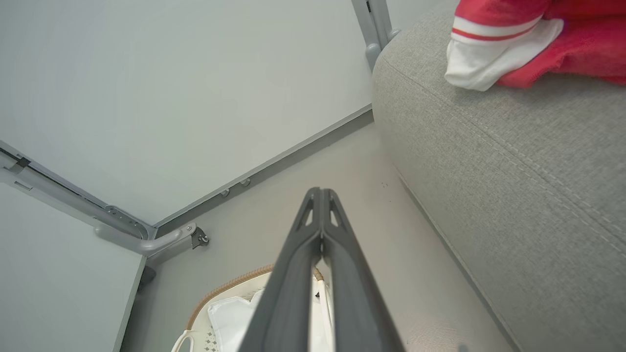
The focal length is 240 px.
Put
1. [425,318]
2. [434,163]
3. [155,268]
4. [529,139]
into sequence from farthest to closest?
[155,268] → [425,318] → [434,163] → [529,139]

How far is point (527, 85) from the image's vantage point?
0.17 meters

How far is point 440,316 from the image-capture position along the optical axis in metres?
0.40

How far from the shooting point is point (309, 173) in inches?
30.96

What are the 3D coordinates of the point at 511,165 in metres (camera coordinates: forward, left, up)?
(0.184, -0.156, 0.007)

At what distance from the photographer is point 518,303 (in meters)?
0.21

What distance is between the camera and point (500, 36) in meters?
0.17

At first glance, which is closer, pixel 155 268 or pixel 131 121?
pixel 131 121

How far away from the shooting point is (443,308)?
1.329 ft

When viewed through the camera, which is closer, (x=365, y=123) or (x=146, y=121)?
(x=146, y=121)

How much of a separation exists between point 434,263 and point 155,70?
0.75 metres

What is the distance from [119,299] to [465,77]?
3.044 feet

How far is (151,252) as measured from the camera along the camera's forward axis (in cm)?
78.1

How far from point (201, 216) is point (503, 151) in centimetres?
96.2

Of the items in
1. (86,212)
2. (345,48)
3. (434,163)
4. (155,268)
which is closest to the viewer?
(434,163)

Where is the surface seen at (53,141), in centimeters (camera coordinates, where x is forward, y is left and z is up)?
(61.7, 69.9, 8.9)

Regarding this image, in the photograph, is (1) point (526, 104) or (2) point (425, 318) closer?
(1) point (526, 104)

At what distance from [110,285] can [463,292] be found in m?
0.87

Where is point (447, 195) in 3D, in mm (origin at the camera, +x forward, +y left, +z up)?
(266, -151, -24)

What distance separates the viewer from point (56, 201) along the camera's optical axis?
2.051 feet

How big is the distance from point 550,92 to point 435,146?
103 millimetres

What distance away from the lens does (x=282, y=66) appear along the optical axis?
620mm

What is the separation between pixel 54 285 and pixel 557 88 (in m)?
0.94
